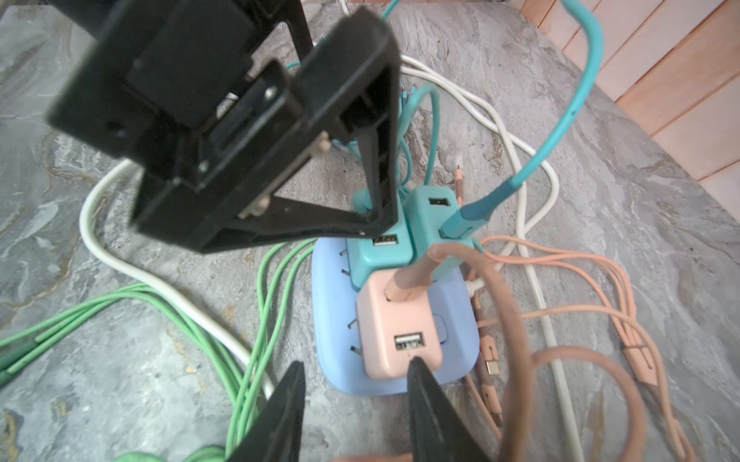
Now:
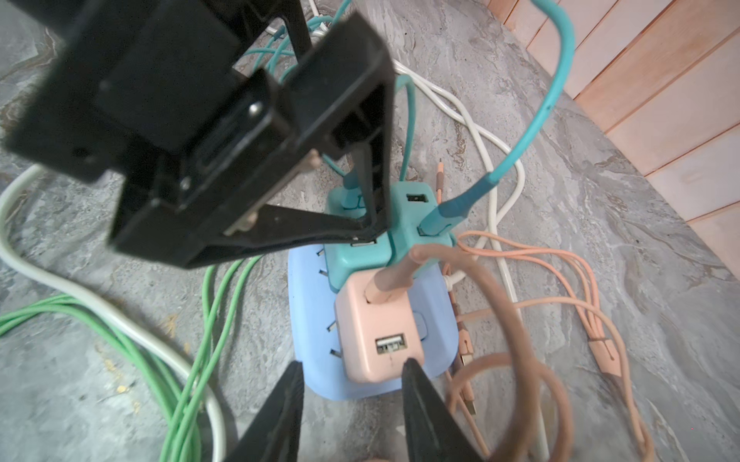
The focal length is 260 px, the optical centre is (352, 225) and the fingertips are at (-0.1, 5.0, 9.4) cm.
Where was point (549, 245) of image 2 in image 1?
[593, 250]
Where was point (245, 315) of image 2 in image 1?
[295, 309]
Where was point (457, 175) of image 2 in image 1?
[495, 179]
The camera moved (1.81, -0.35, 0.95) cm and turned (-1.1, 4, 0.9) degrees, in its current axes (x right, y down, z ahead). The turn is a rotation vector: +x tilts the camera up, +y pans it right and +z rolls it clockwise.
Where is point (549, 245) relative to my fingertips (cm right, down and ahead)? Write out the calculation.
Match in image 1: (593, 250)
Lens distortion: small
With the camera's turn undone = (593, 250) rotated by (1.1, -4, -0.9) degrees = (561, 240)
Parallax in x = 561 − 549 = 12 px
Pixels from centre = 561 − 352 = 209 px
Depth = (focal length × move right − pixels from centre × move ahead) / parallax = (260 × 1.81 − 209 × 0.95) / 12 = (470.6 − 198.55) / 12 = 272.05 / 12 = 22.7 cm
Right of the camera ≈ 17.4 cm
Down from the camera ≈ 1.6 cm
From the fingertips = (right, down, depth) − fingertips = (17.4, 1.6, 22.7) − (-0.1, 5.0, 9.4) = (17.5, -3.4, 13.3) cm
Would closing now pinch that exact spot? no
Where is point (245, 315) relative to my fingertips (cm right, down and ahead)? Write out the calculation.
Match in image 1: (295, 309)
Lens distortion: small
With the camera's turn undone = (295, 309) rotated by (1.1, -4, -0.9) degrees = (277, 306)
Parallax in x = 277 − 245 = 32 px
Pixels from centre = 277 − 352 = -75 px
Depth = (focal length × move right − pixels from centre × move ahead) / parallax = (260 × 1.81 − (-75) × 0.95) / 32 = (470.6 − (-71.25)) / 32 = 541.85 / 32 = 16.9 cm
Right of the camera ≈ -6.9 cm
Down from the camera ≈ 5.5 cm
From the fingertips = (right, down, depth) − fingertips = (-6.9, 5.5, 16.9) − (-0.1, 5.0, 9.4) = (-6.8, 0.5, 7.5) cm
Would closing now pinch that exact spot? no
